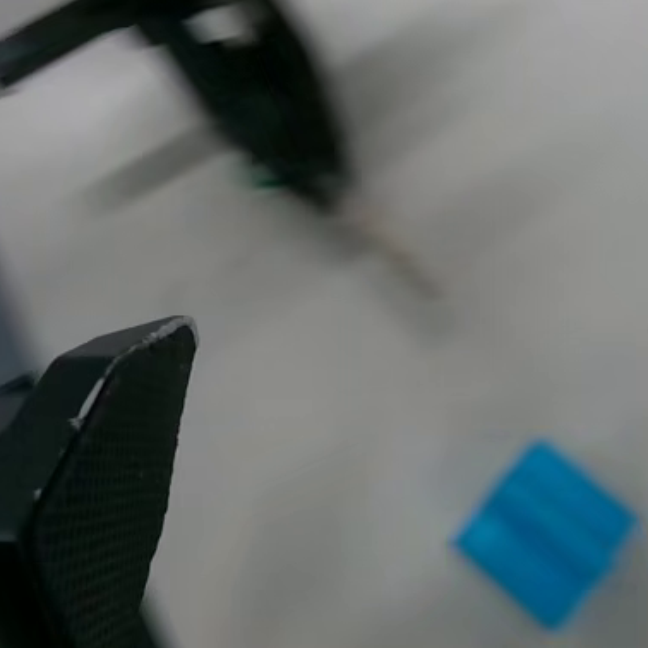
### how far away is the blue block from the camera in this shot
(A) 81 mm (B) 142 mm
(B) 142 mm

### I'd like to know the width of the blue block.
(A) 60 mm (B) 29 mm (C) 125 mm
(B) 29 mm

